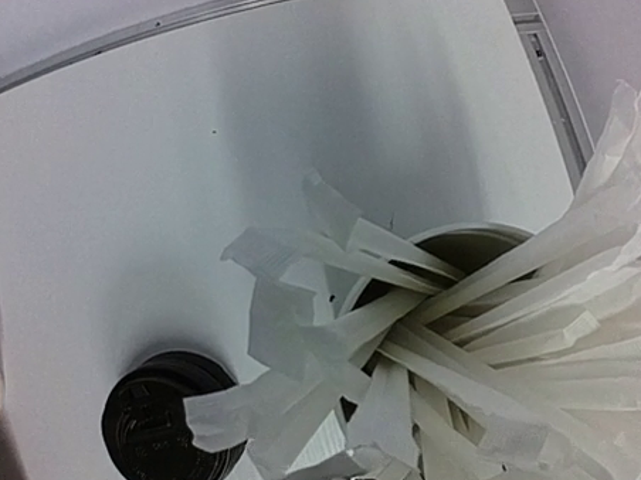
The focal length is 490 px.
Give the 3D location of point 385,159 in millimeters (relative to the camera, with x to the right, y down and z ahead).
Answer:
(44, -56, 332)

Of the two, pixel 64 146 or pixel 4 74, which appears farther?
pixel 4 74

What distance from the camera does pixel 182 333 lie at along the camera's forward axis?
320mm

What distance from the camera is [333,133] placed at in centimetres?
33.7

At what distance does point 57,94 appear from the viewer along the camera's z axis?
0.359 metres

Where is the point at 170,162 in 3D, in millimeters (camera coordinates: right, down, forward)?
(-109, -57, 341)

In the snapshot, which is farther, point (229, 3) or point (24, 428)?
point (229, 3)

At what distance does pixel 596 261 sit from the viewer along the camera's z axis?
101mm

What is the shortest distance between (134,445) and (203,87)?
0.839 feet

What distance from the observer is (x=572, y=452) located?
0.093 meters

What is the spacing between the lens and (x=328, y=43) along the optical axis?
0.350 m

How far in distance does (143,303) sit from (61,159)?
0.138m

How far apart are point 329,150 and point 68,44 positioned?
0.264 m

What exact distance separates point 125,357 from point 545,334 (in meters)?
0.284

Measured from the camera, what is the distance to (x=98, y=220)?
0.337 meters

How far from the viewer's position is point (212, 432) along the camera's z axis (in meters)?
0.093

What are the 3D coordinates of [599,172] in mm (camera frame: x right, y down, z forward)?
(75, -19, 116)

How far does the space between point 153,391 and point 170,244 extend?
0.106m

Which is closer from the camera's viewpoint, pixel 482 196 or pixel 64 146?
pixel 482 196

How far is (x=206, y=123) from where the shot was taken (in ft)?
1.130

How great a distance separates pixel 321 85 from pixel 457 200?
128 millimetres
